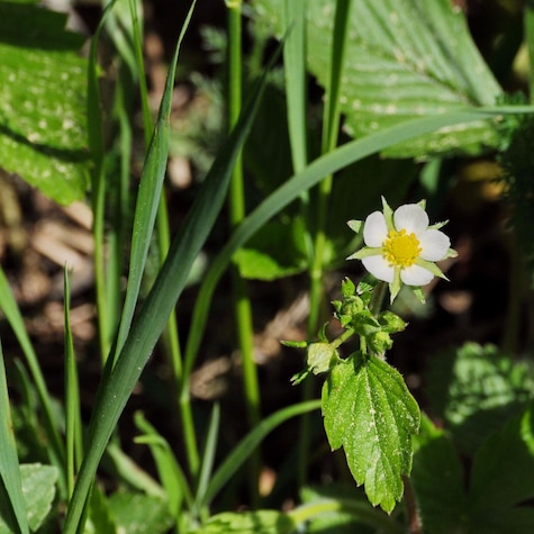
Operator: width of the long grass blade at (x=252, y=445), in cm? Return JSON.
Robot: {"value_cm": 0.3}
Operator: Would you mind estimating how wide the small green leaflet at (x=371, y=424) is, in cm? Return JSON.
Robot: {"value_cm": 1.5}
Operator: The white flower: how wide, in cm? Return JSON.
Robot: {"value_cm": 1.6}
Operator: Before I go further, how long is the small green leaflet at (x=371, y=424), in cm? Return JSON.
Robot: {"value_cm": 2.6}
Operator: depth of the blade of grass at (x=306, y=183)
I need it in cm. Return JSON.
Robot: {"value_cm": 23.9}
Operator: Which one is closer to the lens, the long grass blade at (x=252, y=445) or the white flower, in this image? Return JSON.
Robot: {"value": "white flower"}
Operator: The small green leaflet at (x=371, y=424) is how far from the camera, in cm? Return JSON.
Robot: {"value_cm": 21.5}
